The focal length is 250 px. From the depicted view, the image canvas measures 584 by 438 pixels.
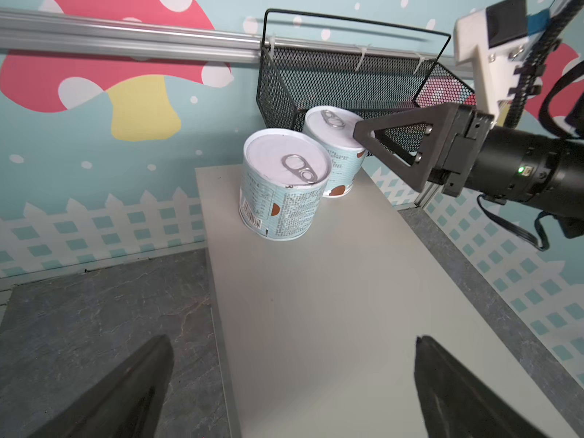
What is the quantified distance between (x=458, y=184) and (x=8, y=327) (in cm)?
71.1

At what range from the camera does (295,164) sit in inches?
7.78

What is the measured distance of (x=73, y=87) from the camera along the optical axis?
0.336 meters

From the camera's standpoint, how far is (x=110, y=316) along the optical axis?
1.562 feet

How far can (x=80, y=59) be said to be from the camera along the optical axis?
1.046 ft

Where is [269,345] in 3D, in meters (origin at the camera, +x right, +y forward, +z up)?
(-0.015, 0.167, -0.079)

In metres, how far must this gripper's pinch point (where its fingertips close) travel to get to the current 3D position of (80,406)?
0.062

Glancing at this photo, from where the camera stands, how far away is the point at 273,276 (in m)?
0.200

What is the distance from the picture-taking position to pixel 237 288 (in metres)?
0.188

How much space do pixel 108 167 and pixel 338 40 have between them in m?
0.458

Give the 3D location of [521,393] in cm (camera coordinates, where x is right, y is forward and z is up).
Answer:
(16.4, 18.0, -11.7)

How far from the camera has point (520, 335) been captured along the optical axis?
2.058 feet

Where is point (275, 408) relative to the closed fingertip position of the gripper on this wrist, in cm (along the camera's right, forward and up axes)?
(-0.9, 5.0, -5.6)

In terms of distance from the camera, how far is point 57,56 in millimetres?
309

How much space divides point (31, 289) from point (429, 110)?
714 mm

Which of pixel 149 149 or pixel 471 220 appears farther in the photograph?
pixel 471 220

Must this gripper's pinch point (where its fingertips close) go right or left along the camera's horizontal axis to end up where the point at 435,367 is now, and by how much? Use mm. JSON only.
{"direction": "right", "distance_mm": 46}

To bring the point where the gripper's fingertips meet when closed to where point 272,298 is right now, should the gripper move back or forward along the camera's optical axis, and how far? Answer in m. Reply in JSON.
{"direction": "forward", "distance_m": 0.093}

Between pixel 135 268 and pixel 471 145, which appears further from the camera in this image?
pixel 135 268

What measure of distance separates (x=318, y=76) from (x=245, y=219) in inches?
12.66

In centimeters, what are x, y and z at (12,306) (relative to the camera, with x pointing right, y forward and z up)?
(-52.0, 45.6, -15.2)

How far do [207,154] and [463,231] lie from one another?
0.819m

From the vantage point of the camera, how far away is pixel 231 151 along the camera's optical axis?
1.637 feet

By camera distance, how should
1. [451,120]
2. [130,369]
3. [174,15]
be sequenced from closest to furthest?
1. [130,369]
2. [451,120]
3. [174,15]

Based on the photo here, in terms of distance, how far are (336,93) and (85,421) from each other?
0.504 meters

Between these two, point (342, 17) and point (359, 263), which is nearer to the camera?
point (359, 263)

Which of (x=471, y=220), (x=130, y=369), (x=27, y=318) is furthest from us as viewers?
(x=471, y=220)
